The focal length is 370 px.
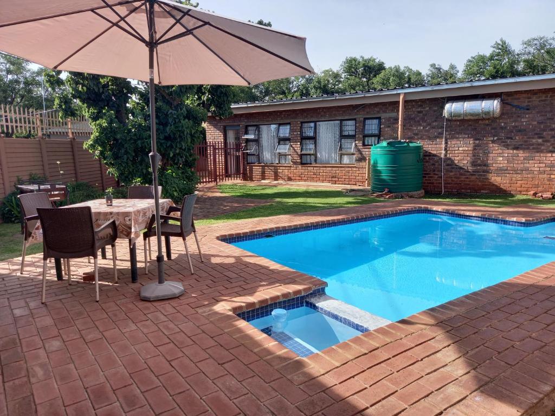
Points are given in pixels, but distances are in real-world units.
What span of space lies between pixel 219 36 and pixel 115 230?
2199 millimetres

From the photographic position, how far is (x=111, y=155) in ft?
29.3

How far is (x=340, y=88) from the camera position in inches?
1464

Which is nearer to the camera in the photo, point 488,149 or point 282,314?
point 282,314

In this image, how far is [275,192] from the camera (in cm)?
1198

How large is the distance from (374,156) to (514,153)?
3.61 meters

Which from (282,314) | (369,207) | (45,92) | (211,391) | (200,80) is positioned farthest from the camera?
(45,92)

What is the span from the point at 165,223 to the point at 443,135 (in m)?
9.09

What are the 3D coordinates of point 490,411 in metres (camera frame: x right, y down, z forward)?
(1.12, 1.08, 1.98)

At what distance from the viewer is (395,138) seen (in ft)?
38.5

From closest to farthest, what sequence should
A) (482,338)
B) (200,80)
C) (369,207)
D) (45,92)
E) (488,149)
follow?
(482,338) < (200,80) < (369,207) < (488,149) < (45,92)

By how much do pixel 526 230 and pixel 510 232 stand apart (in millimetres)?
257

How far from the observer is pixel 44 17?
2.74m

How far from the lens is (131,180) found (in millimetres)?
9359

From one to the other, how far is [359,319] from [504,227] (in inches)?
212

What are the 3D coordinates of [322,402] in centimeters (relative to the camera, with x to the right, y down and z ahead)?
(25, 108, 206)

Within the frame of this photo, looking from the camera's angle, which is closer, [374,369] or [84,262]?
[374,369]

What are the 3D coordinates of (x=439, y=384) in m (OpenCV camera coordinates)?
(0.96, 1.05, 2.22)

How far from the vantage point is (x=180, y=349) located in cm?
267

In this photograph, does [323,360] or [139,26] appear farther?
[139,26]

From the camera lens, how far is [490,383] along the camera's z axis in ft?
7.25

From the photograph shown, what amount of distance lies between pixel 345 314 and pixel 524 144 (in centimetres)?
894

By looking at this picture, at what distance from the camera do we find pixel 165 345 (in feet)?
8.93
